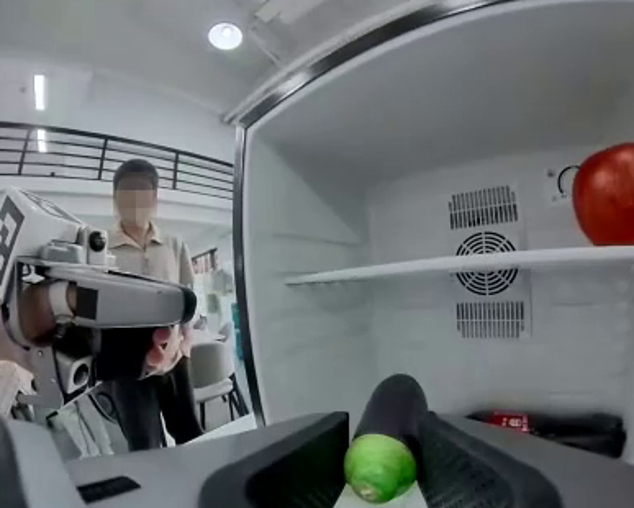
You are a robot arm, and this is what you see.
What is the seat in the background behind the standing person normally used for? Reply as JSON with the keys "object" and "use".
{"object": "chair", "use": "sitting on"}
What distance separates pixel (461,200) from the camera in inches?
11.5
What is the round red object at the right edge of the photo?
It looks like a red apple.
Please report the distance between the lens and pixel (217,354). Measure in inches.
57.3
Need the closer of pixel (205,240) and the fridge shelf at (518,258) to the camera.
fridge shelf at (518,258)
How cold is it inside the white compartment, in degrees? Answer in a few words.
Can't tell from the photo.
